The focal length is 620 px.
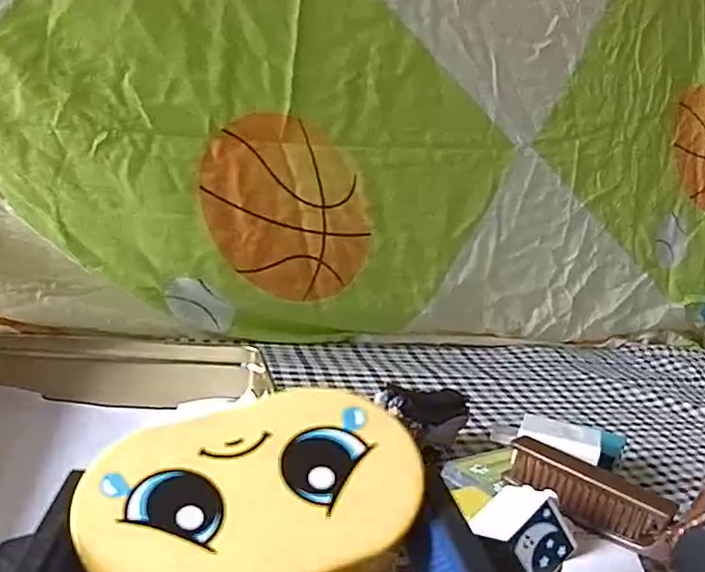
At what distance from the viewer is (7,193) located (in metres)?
0.439

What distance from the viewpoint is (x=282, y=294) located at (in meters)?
0.528

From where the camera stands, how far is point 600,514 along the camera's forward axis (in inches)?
9.70

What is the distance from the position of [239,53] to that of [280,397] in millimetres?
422

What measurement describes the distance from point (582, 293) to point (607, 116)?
0.198m

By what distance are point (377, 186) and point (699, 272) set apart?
1.536 ft

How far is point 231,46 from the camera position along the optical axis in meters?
0.466

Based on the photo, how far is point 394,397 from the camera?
339 mm

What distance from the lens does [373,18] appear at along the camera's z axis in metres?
0.506

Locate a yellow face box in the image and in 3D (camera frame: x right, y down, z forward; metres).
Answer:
[251,524], at (-0.015, 0.038, 0.091)

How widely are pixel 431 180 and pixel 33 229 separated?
1.161 feet

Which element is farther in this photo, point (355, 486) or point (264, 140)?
point (264, 140)

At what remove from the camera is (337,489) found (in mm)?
98

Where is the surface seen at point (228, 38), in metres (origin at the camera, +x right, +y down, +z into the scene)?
(-0.095, -0.205, 0.464)

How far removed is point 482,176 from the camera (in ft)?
1.882

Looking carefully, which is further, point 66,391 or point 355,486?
point 66,391

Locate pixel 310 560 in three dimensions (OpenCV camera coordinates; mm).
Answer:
(-6, 43, 88)

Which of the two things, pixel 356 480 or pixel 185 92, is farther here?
pixel 185 92
